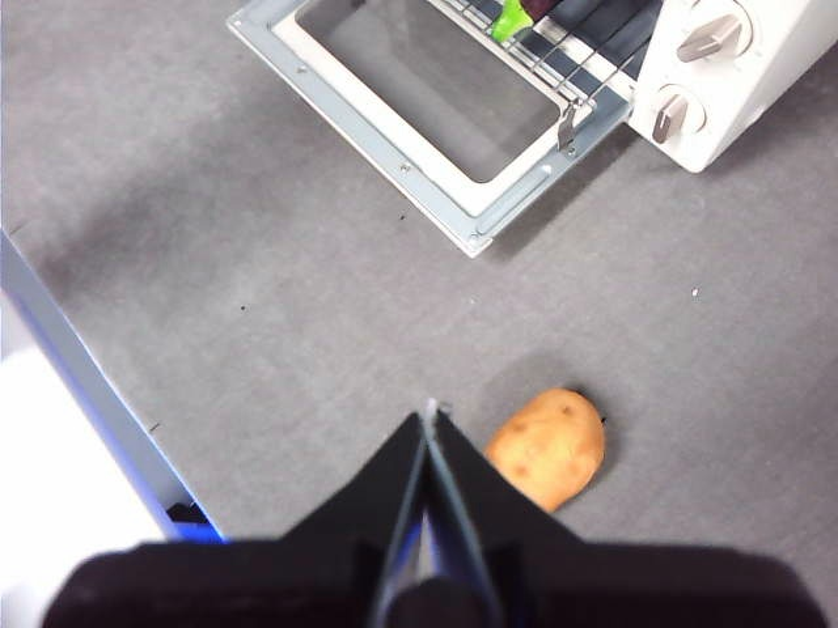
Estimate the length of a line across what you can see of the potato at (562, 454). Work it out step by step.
Actual size ≈ 6.1 cm
Edges: (518, 411), (590, 482)
Size in the image = √((590 - 518)² + (482 - 411)²) = 101 px
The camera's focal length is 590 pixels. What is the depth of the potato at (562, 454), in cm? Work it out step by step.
Distance from the camera = focal length · actual size / size in the image = 590 · 6.1 / 101 = 35.6 cm
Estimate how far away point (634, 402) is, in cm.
41.6
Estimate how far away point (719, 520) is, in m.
0.391
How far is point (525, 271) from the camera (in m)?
0.451
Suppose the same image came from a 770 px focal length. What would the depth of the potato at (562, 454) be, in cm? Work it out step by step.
Distance from the camera = focal length · actual size / size in the image = 770 · 6.1 / 101 = 46.5 cm
